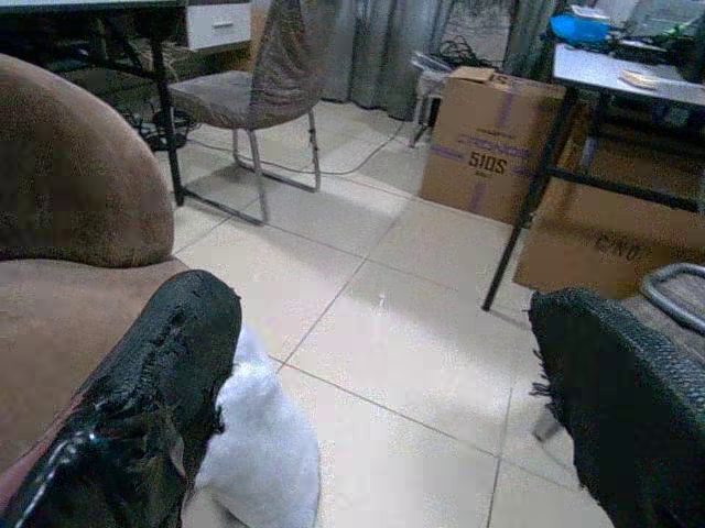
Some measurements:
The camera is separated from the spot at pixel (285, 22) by 49.1 in.
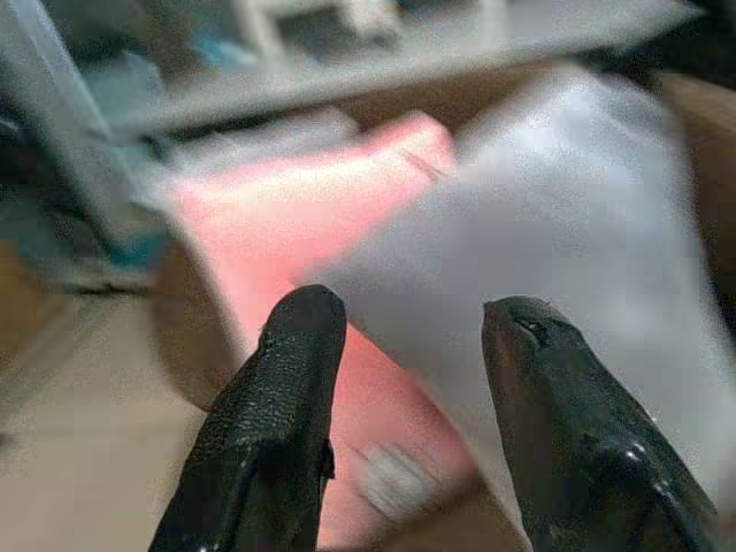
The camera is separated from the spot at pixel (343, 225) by 17.3 in.
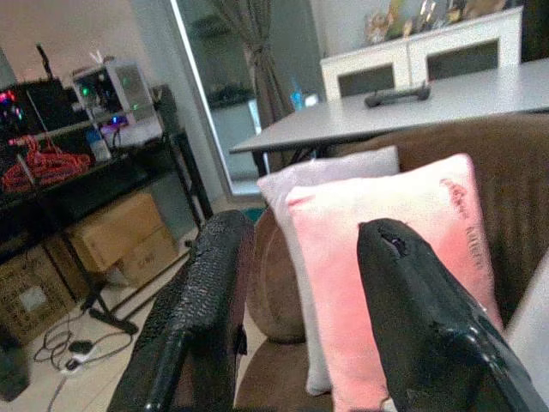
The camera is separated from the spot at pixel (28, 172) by 51.6 in.
